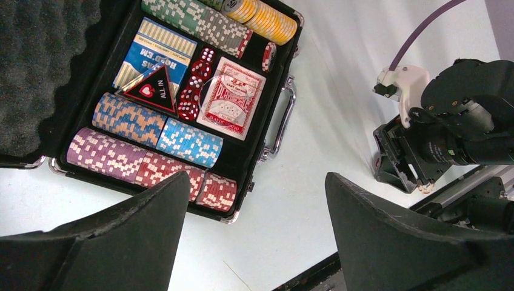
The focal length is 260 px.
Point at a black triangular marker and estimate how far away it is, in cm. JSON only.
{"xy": [152, 91], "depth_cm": 29.3}
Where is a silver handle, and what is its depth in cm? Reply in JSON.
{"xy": [290, 87], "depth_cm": 36.0}
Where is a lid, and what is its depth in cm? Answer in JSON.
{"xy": [80, 42], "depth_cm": 25.8}
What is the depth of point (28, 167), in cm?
23.7
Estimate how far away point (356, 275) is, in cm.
10.3
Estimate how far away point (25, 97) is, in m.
0.221
